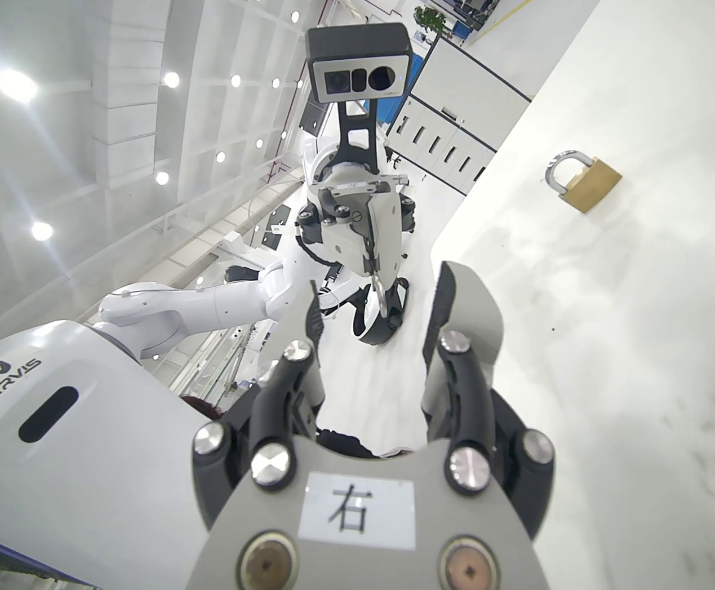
Compare the depth of the spot at pixel (130, 7) and the brass padlock at pixel (584, 181); which is closer to the camera?

The brass padlock at pixel (584, 181) is nearer.

Give me the depth of the spot at pixel (187, 514).

31.0 centimeters or so.

Taking depth into account, what's the distance between the brass padlock at pixel (584, 181) and the spot at pixel (130, 7)?

Around 405.7 centimeters, point to point.

